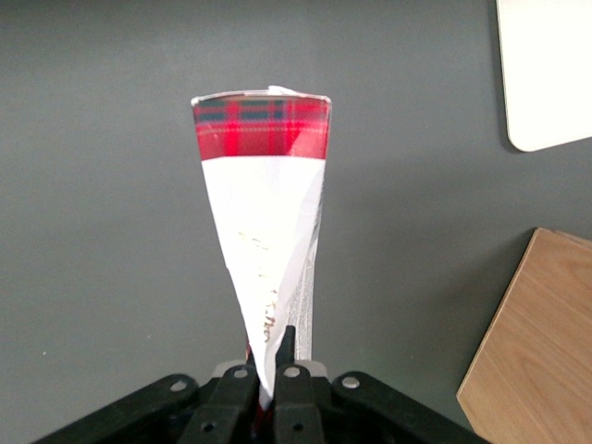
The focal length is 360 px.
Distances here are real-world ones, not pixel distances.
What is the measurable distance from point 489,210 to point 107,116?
0.62m

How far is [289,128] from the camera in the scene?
4.79 inches

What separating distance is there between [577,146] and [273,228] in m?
0.63

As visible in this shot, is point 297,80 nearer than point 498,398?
Yes

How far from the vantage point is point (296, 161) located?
0.12 meters

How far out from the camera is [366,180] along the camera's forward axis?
1.870 ft

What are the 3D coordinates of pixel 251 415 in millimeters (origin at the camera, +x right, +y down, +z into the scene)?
(-14, 54, 103)

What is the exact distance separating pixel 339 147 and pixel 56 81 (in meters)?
0.43

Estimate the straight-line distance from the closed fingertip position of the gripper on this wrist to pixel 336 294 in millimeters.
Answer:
475

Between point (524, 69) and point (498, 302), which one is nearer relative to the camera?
point (524, 69)

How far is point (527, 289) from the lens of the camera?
0.57 m

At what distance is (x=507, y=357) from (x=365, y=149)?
0.40 metres

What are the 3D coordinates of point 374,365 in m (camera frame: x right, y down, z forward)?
(0.142, 0.260, 0.670)

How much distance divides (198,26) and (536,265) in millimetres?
627

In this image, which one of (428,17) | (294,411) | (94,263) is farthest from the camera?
(94,263)

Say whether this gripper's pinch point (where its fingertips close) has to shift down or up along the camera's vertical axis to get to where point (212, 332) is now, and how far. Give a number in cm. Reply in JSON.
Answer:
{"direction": "down", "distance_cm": 13.9}

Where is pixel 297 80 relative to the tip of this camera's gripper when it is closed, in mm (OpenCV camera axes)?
(10, -268, 363)

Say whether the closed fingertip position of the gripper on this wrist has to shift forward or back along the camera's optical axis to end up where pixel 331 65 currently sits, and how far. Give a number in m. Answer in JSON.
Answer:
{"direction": "forward", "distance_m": 0.357}

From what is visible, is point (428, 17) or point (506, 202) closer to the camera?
point (428, 17)

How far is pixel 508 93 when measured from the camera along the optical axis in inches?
20.74

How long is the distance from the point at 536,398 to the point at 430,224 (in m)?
0.28

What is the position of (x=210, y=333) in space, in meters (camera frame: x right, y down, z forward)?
(-0.160, 0.193, 0.650)

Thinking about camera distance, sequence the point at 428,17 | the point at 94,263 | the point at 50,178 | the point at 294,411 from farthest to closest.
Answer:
1. the point at 94,263
2. the point at 50,178
3. the point at 428,17
4. the point at 294,411

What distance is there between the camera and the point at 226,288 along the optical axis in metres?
0.62

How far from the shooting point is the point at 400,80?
526mm

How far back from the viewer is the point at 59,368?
0.67 metres

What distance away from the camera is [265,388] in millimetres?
120
